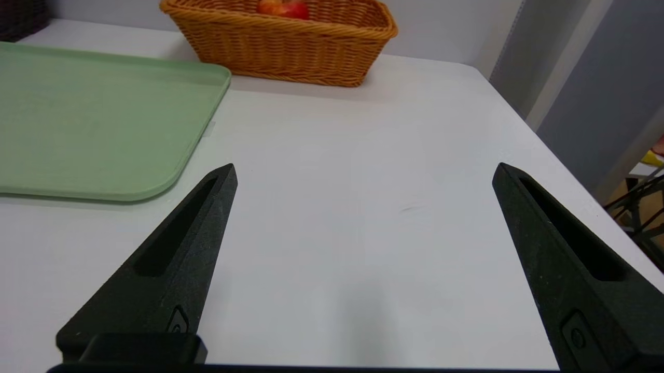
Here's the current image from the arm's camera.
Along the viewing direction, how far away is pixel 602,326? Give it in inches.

2.6 inches

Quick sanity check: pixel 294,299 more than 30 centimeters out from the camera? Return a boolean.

false

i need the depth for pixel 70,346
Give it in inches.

2.3 inches

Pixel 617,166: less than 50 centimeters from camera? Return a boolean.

false

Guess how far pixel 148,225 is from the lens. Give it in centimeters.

25.1 centimeters

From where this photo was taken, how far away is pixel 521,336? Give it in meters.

0.216 meters

